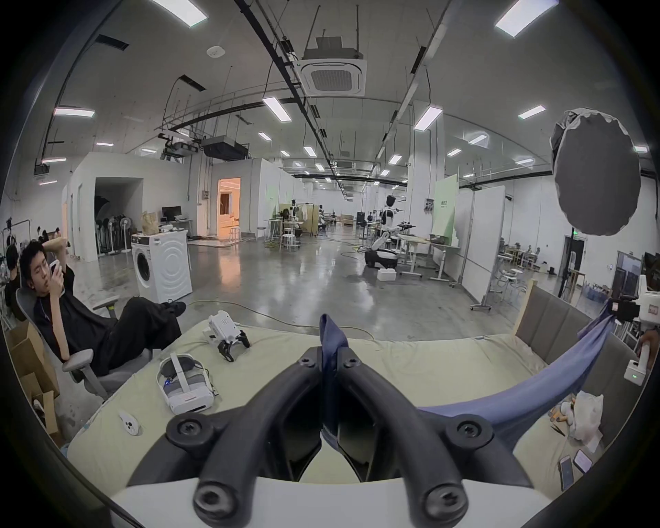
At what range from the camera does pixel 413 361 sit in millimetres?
776

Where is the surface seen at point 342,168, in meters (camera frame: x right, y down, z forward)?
(0.450, -3.646, 6.868)

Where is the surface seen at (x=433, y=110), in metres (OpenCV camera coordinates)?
(2.008, -2.991, 2.657)

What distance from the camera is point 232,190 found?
20.754 feet

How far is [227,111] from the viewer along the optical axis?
3.404m

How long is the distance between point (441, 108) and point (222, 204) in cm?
730.6

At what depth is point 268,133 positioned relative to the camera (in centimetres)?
585.1

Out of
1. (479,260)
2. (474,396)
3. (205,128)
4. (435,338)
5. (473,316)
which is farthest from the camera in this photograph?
(205,128)

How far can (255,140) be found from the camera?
588.6cm

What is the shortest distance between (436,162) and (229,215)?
287.12 inches

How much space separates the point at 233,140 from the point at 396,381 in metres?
7.583

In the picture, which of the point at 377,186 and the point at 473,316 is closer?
the point at 473,316

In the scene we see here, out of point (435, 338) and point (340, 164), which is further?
point (340, 164)

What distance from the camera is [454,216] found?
124.82 inches

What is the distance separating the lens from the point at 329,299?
8.178 feet

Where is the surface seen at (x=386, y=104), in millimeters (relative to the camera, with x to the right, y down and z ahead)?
(1715, -4896, 4478)

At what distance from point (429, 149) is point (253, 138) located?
19.725 ft

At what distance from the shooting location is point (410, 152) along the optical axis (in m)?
5.161

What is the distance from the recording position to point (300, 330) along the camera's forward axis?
5.807ft

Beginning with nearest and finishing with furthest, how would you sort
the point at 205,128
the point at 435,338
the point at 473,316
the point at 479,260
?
the point at 435,338
the point at 473,316
the point at 479,260
the point at 205,128

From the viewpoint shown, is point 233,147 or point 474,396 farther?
point 233,147

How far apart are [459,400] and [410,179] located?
606.6 cm

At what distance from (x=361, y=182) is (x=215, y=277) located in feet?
18.893
